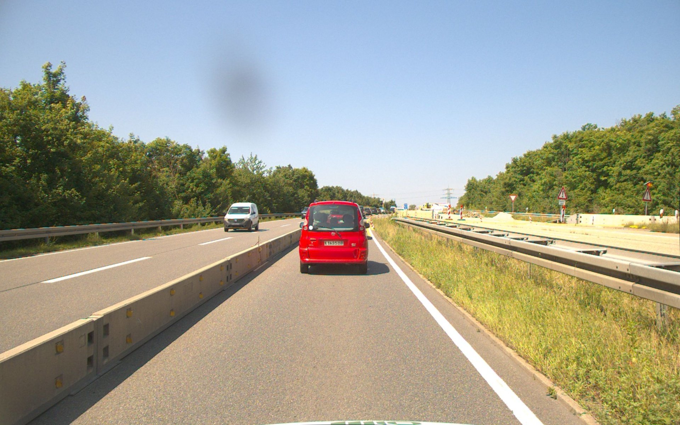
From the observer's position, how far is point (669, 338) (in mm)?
4976

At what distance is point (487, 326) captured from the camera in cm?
727

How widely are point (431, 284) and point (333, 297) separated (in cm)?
258

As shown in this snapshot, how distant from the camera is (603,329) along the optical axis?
18.3 feet

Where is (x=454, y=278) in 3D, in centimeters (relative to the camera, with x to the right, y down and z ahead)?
(198, 120, 1039)

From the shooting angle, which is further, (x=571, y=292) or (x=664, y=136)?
(x=664, y=136)

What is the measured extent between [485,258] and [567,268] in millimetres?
4545

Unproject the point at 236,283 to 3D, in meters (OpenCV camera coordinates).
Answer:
(-2.19, 1.42, 11.46)

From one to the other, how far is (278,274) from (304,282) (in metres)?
1.40

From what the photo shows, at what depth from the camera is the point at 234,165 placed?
65263 mm

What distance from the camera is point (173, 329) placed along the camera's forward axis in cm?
712

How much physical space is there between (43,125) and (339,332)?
2242cm

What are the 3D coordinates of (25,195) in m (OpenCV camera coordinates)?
(-12.49, -0.50, 22.31)

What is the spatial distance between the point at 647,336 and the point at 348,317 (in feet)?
12.9

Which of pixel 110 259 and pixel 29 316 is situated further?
pixel 110 259

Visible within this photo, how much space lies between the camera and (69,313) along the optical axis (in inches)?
321

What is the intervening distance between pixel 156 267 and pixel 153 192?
1178 inches

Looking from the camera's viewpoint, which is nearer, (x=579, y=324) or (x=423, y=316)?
(x=579, y=324)

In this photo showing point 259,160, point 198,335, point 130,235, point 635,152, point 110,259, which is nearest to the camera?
point 198,335

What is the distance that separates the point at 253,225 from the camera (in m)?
37.3

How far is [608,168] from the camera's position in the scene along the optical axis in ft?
201

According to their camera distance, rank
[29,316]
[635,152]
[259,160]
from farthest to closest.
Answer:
[259,160] > [635,152] > [29,316]

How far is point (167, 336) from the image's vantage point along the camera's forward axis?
6765 mm
